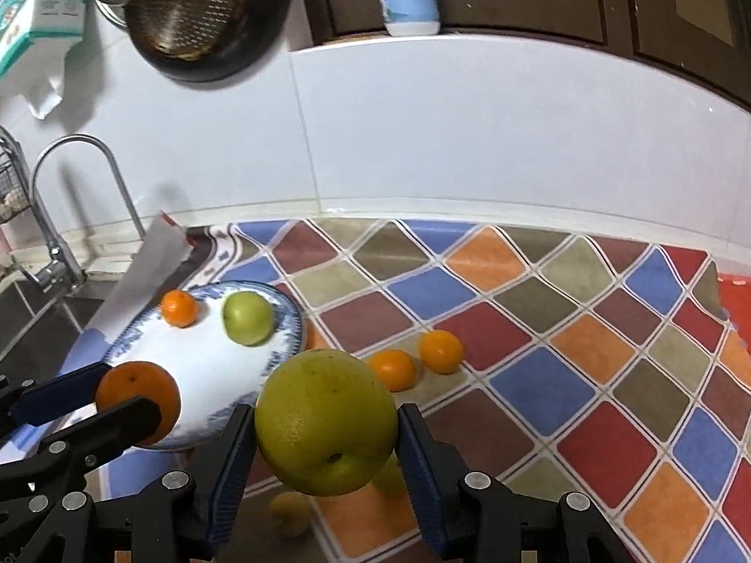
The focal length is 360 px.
Which object has the smaller footprint in reality, the yellow fruit at 289,509 or the big yellow-green fruit at 325,412?
the yellow fruit
Using the big yellow-green fruit at 325,412 as the origin, is the yellow fruit at 289,509 up or down along the image's vertical axis?
down
would the yellow fruit at 289,509 travel farther from the camera or closer to it on its way to the blue-and-white plate at 218,373?
farther
